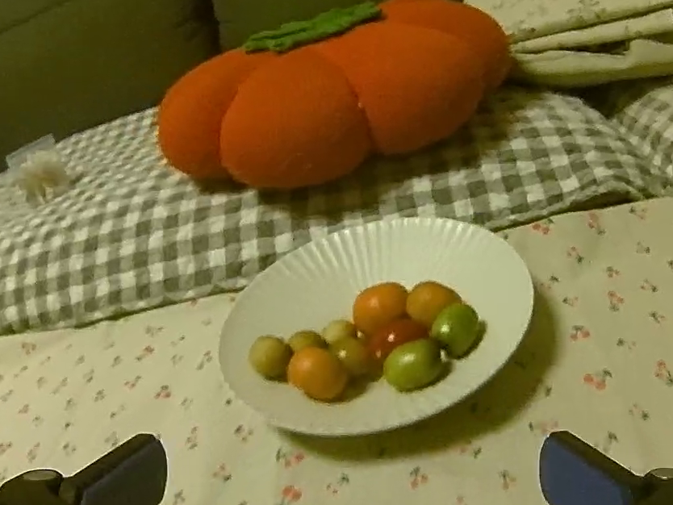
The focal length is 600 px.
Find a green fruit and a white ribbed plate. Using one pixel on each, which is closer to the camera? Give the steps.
Green fruit: at (414, 365), depth ≈ 34.2 cm
White ribbed plate: at (311, 288), depth ≈ 45.3 cm
Depths: 34.2 < 45.3
Answer: green fruit
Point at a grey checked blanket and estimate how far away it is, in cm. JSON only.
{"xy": [135, 237], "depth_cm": 54.3}
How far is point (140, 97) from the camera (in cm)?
95.6
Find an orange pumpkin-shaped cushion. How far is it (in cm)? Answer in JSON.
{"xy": [288, 110], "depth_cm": 47.1}
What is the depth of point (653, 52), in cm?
53.3
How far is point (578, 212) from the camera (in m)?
0.445
